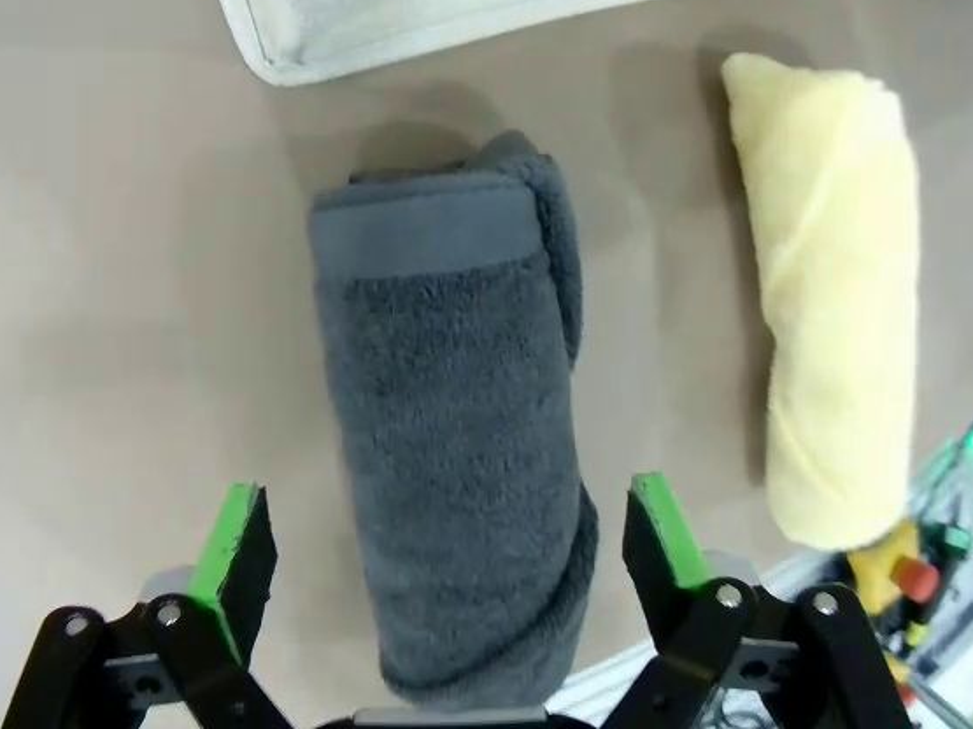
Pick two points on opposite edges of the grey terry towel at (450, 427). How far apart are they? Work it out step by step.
Physical size ≈ 7.3 cm
Endpoints: (344, 441), (570, 413)
Apparent size = √((570 − 344)² + (441 − 413)²) = 228 px
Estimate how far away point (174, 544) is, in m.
0.24
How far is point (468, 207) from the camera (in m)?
0.17
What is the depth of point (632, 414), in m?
0.28
